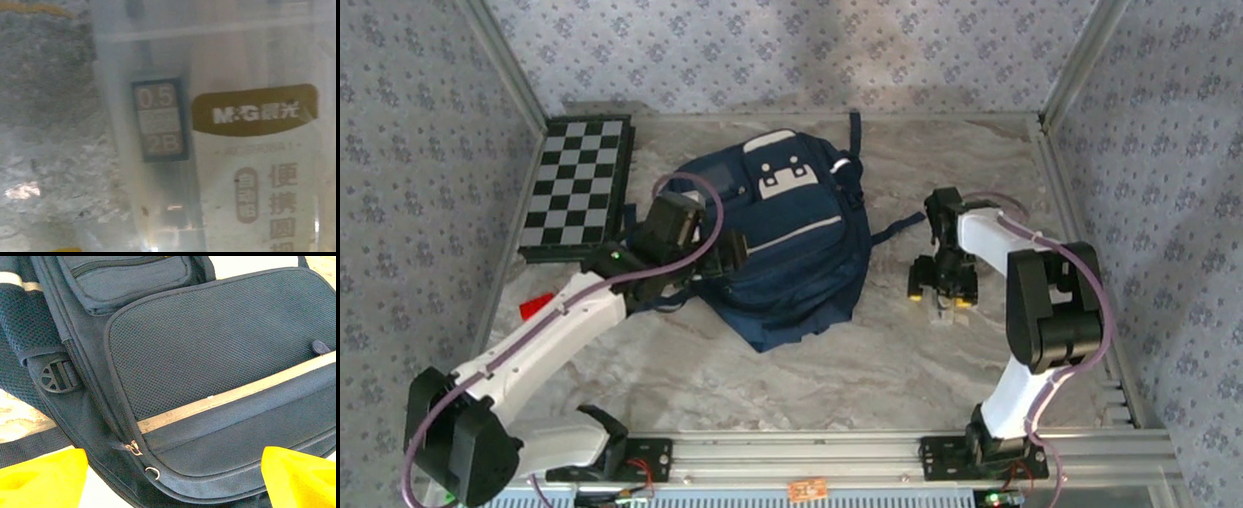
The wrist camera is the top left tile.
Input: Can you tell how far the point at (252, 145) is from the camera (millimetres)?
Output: 62 mm
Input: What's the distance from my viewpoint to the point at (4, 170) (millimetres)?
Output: 90 mm
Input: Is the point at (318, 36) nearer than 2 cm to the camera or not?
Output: no
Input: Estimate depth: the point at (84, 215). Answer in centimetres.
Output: 9.5 cm
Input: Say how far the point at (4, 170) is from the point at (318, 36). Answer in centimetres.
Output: 7.8 cm
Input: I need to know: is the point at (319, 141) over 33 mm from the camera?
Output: yes
